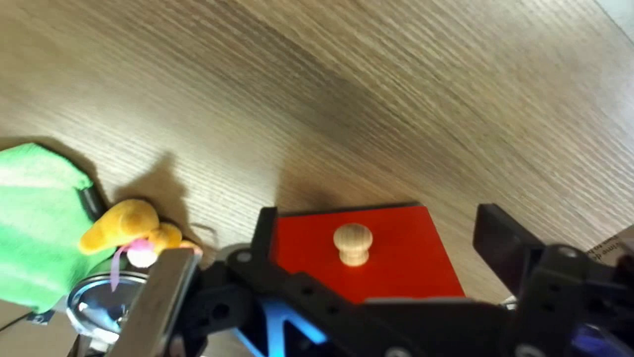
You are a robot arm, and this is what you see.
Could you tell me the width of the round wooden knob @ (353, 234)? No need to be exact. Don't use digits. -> two centimetres
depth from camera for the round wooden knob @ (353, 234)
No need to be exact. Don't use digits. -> twenty-two centimetres
